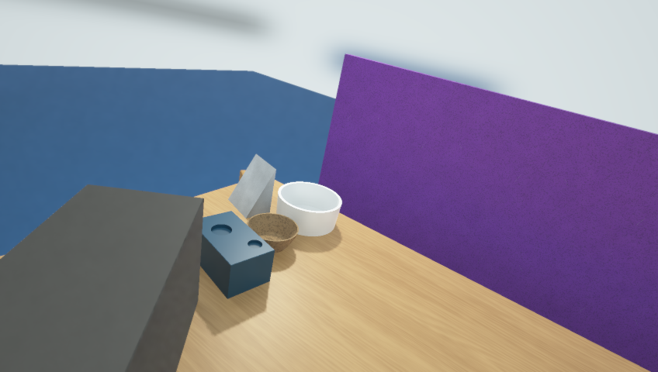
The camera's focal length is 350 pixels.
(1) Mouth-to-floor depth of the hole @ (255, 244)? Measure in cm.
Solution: 0.5
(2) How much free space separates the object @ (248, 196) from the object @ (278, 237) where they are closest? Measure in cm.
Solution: 4.1
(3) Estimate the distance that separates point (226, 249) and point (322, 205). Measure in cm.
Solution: 26.9
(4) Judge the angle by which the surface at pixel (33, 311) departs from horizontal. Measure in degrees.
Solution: 0
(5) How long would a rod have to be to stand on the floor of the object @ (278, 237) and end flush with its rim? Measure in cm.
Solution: 2.8
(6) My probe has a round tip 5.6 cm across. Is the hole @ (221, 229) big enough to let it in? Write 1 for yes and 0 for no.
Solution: 0
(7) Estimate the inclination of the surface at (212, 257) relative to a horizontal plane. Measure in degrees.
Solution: 90
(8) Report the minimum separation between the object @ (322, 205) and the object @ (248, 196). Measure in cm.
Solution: 0.9
